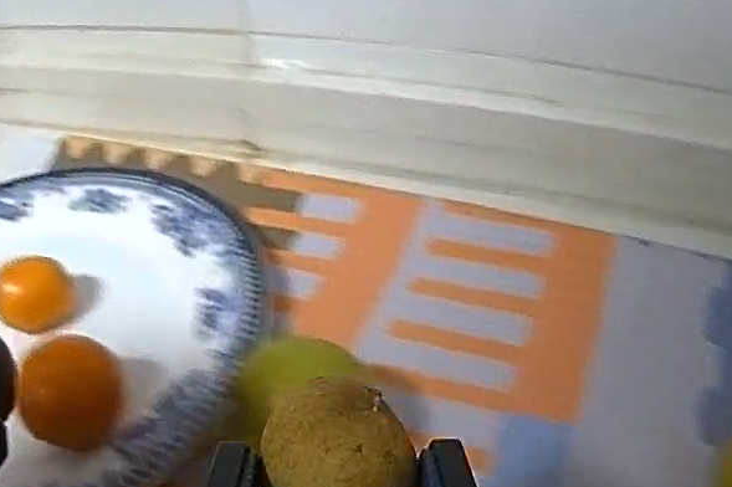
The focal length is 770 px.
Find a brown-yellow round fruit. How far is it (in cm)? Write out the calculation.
Location: (336, 447)
Opposite edges: (262, 461), (415, 461)
Span in the image = 415 - 262 = 153 px
Actual span ~ 2.3 cm
Depth = focal length * actual span / span in the image = 770 * 2.3 / 153 = 11.6 cm
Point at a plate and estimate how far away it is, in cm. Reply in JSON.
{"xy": [163, 262], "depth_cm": 32.4}
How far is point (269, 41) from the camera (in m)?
0.38
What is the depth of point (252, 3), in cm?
36.5
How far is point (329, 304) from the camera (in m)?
0.30
